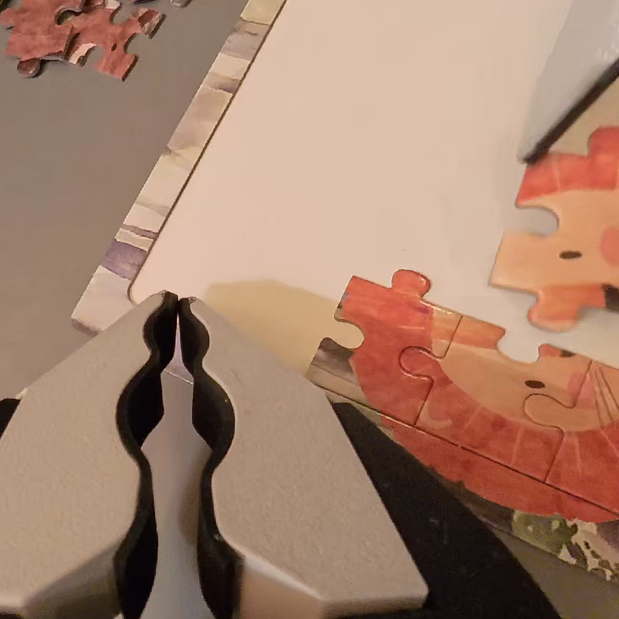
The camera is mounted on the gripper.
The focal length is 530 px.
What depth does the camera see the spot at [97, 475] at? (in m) 0.074 m.
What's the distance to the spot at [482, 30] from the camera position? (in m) 0.195 m.
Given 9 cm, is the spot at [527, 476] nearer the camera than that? No.
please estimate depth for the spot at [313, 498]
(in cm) 7.8 cm.
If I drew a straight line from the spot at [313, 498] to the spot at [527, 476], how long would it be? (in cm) 8.5 cm.
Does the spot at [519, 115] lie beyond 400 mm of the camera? No.
